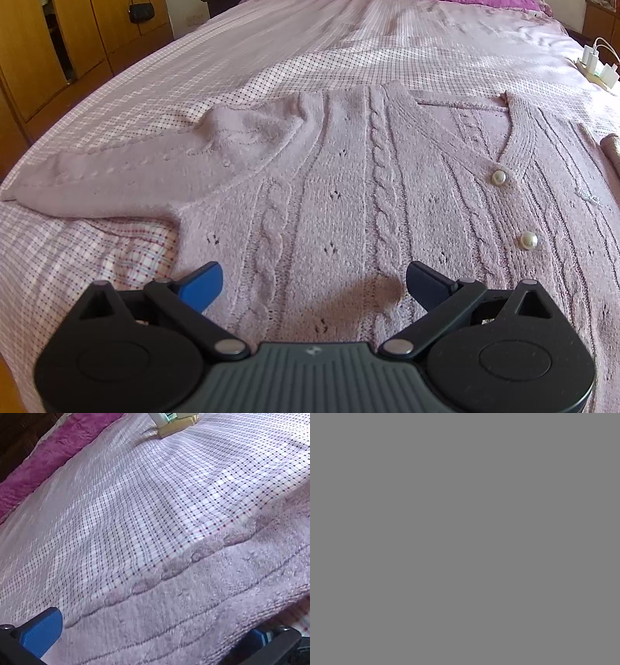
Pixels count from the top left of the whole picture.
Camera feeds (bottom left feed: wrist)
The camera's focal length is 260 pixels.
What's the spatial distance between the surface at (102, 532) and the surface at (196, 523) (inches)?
About 4.7in apart.
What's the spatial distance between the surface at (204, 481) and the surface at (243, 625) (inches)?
About 6.3in apart.
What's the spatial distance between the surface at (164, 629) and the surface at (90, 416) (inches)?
About 59.2in apart.
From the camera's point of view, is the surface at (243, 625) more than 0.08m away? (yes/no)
yes
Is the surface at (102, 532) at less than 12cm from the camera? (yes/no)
no
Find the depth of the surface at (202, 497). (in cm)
22.2cm, roughly.
